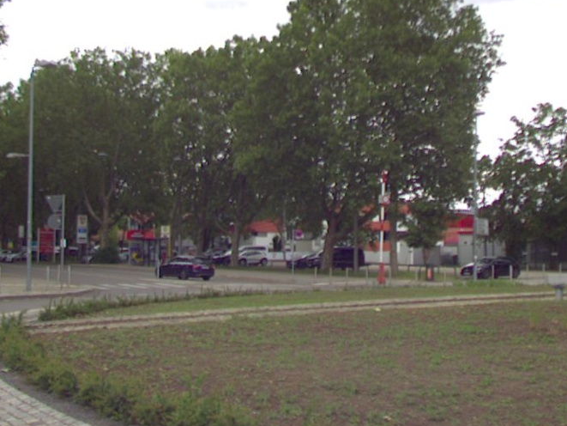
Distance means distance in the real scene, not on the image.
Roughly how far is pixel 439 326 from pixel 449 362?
3756 mm

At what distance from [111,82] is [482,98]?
35.5 m

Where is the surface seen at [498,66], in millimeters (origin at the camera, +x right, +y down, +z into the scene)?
(13670, -9025, 55097)

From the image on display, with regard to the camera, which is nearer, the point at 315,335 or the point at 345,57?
the point at 315,335

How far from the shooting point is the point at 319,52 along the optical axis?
177 feet

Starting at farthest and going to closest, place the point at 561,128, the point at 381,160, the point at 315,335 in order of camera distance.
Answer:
1. the point at 561,128
2. the point at 381,160
3. the point at 315,335

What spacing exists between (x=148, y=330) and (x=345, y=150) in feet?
128

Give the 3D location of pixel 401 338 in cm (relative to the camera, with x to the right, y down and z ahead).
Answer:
(157, 163, 1149)

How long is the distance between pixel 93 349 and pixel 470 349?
4831mm

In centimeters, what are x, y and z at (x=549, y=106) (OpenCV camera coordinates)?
(2144, -834, 7015)

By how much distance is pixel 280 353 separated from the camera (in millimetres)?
10640

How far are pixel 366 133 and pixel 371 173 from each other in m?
2.51

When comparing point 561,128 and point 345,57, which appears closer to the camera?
point 345,57

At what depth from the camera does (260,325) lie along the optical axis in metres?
14.3

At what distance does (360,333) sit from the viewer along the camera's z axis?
12328mm

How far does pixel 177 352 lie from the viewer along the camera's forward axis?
10.7 metres

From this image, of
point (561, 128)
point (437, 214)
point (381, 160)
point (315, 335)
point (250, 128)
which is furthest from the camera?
point (561, 128)

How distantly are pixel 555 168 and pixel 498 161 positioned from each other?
267 inches

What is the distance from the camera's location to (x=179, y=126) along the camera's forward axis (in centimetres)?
7280

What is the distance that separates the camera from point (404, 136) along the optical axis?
5219cm

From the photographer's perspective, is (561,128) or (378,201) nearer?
(378,201)

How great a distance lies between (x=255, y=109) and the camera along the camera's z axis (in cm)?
6685

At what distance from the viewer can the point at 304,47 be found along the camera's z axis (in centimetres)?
5866
